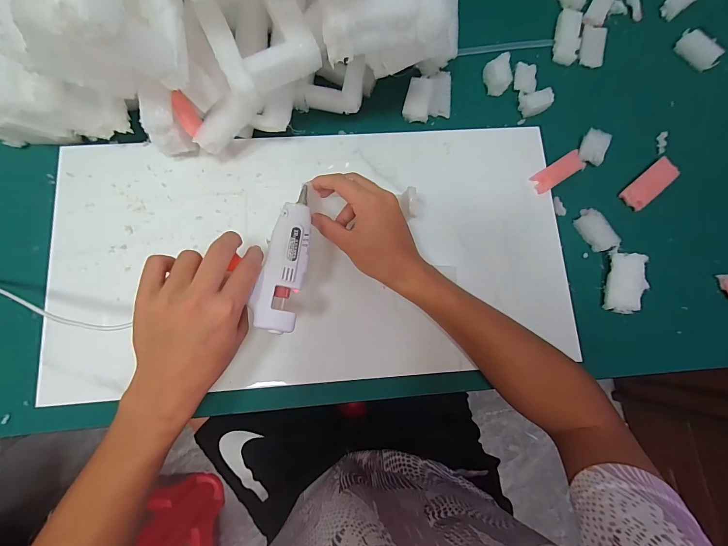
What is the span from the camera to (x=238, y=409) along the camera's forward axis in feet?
1.234

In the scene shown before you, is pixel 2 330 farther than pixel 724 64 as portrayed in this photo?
No

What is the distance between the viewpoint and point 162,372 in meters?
0.250

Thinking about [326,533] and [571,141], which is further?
[571,141]

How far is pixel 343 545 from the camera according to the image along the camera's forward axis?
276 mm

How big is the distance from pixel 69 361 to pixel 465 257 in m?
0.455

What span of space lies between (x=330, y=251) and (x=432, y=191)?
0.486ft

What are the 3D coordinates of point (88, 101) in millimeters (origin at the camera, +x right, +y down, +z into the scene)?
(-272, -170, 328)

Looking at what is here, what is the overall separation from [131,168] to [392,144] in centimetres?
31.7

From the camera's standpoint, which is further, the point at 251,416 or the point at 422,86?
the point at 251,416

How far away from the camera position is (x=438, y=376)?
38.5 centimetres

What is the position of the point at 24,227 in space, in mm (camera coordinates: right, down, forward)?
(-392, -52, 382)

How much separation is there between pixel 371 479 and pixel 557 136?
19.51 inches

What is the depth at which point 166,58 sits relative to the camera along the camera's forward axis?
0.814 ft

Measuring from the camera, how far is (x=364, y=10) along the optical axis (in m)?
0.245

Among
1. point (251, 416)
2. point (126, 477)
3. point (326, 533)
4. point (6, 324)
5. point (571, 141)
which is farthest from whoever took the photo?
point (251, 416)

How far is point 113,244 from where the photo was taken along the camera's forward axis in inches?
14.92

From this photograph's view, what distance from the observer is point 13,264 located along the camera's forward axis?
36.8cm

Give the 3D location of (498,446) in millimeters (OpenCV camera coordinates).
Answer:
(413, 533, 1019)

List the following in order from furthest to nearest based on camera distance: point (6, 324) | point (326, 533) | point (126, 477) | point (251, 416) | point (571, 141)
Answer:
point (251, 416) > point (571, 141) > point (6, 324) > point (326, 533) > point (126, 477)

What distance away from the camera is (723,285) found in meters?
0.406

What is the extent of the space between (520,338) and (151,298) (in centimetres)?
32.6

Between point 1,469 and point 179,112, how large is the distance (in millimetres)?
1221
